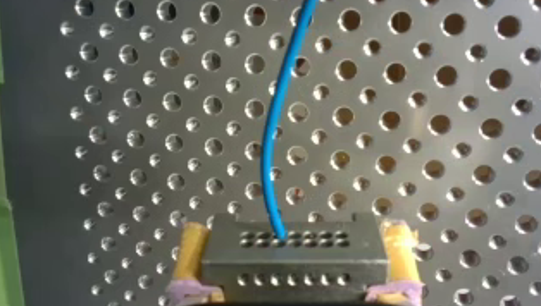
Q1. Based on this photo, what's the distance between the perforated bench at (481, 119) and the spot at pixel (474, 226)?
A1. 4.8 centimeters

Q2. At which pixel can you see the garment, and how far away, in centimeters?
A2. I'd need a view that shows the garment, and this one doesn't.

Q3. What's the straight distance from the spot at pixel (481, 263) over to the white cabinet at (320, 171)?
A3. I don't see a white cabinet.

